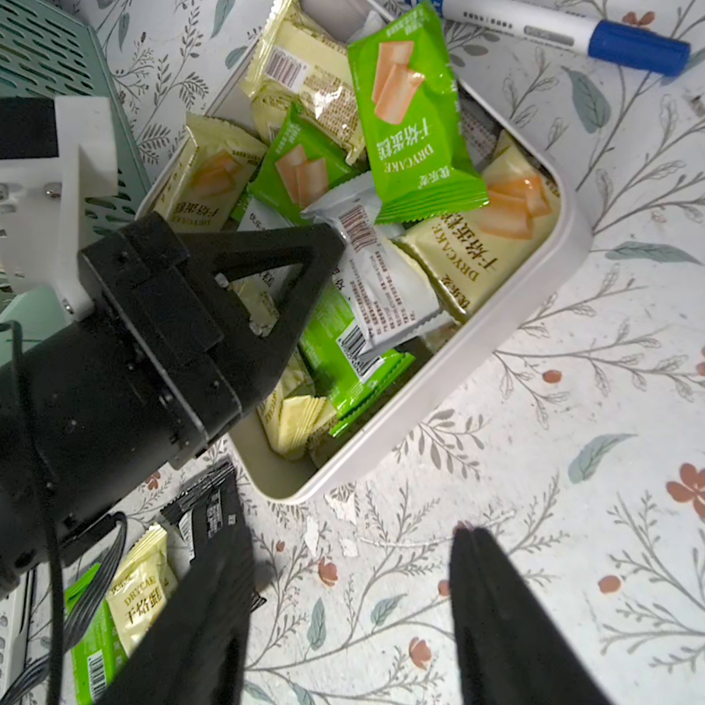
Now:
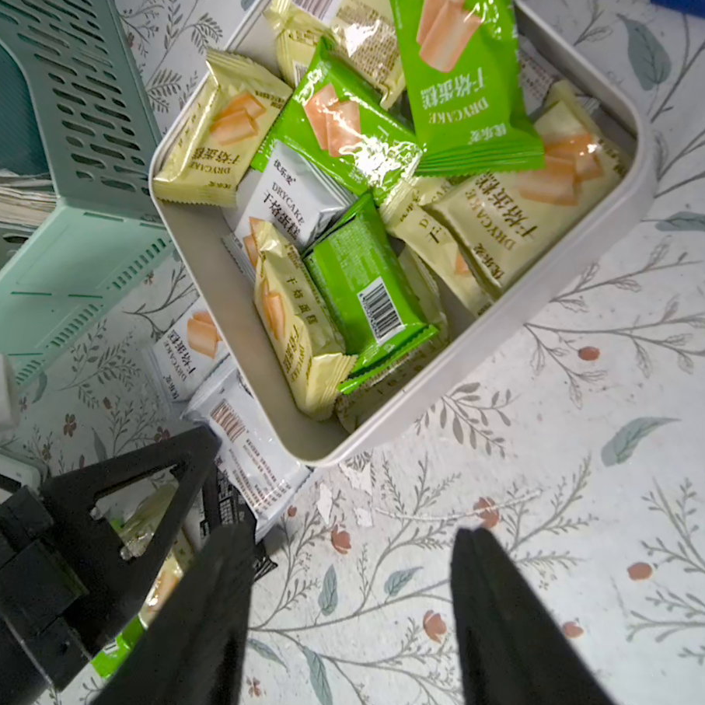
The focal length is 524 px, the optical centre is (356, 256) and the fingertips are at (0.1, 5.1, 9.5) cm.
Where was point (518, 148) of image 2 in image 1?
[463, 190]
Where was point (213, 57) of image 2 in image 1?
[192, 121]
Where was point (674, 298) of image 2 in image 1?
[625, 321]
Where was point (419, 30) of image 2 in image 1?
[373, 91]
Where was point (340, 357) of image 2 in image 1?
[309, 400]
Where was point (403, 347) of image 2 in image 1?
[384, 381]
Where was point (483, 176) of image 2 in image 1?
[443, 215]
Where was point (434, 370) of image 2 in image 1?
[407, 395]
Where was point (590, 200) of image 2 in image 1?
[541, 233]
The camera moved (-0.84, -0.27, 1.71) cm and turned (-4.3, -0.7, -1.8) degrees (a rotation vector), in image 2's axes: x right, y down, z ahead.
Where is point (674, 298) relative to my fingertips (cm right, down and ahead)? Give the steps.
In image 1: (625, 321)
Lens distortion: small
Corrected for the turn = (625, 321) rotated by (4.3, 0.7, 1.8) degrees = (630, 290)
Parallax in x = 630 - 674 = -44 px
Pixels from centre = 630 - 356 = 274 px
Depth = (focal length * move right - pixels from centre * move ahead) / parallax = (524 * (-0.84) - 274 * 1.71) / (-44) = (-440.16 - 468.54) / (-44) = -908.7 / (-44) = 20.7 cm
Right of the camera ≈ 12.6 cm
Down from the camera ≈ 1.5 cm
From the fingertips = (right, down, depth) - fingertips = (12.6, 1.5, 20.7) - (0.1, 5.1, 9.5) = (12.5, -3.6, 11.2) cm
If I closed now, would that point be between the fingertips? no
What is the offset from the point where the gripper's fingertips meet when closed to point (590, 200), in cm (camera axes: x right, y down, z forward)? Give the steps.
In image 1: (541, 233)
Lens distortion: small
Corrected for the turn = (541, 233) rotated by (4.3, 0.7, 1.8) degrees = (551, 199)
Parallax in x = 551 - 590 = -39 px
Pixels from centre = 551 - 356 = 195 px
Depth = (focal length * move right - pixels from centre * move ahead) / parallax = (524 * (-0.84) - 195 * 1.71) / (-39) = (-440.16 - 333.45) / (-39) = -773.61 / (-39) = 19.8 cm
Right of the camera = (x - centre x) * depth / focal length = (590 - 356) * 19.8 / 524 = 8.8 cm
Down from the camera = (y - centre y) * depth / focal length = (200 - 256) * 19.8 / 524 = -2.1 cm
From the fingertips = (right, down, depth) - fingertips = (8.8, -2.1, 19.8) - (0.1, 5.1, 9.5) = (8.7, -7.2, 10.3) cm
If I closed now, would that point be between the fingertips? no
